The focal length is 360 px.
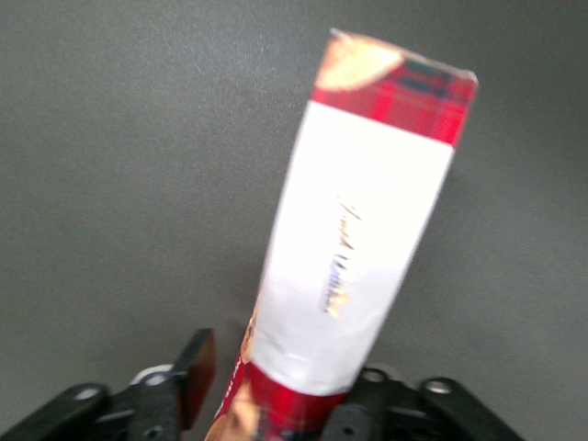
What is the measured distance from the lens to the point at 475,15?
0.164 meters

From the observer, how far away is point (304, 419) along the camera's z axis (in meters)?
0.095

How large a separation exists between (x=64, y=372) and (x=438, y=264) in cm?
20.3

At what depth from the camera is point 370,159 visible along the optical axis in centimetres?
9.0

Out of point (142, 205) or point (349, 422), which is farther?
point (142, 205)

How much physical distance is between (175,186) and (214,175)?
2.1 centimetres

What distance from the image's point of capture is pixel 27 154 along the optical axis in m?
0.180

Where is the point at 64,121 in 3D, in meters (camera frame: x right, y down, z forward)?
(-0.117, -0.052, 0.178)

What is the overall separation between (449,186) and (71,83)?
7.56 inches

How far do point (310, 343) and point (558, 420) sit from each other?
0.167m

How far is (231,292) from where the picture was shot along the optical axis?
0.182 meters

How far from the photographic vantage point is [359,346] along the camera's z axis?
0.096 meters

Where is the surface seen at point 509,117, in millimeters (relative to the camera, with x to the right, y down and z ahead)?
(100, -51, 166)

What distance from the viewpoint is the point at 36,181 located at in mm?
181

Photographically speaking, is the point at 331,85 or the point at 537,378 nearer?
the point at 331,85

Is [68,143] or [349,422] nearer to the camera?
[349,422]

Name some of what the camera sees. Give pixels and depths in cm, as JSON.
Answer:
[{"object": "red cookie box", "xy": [355, 231], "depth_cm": 9.2}]

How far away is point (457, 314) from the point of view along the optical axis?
17.4 cm
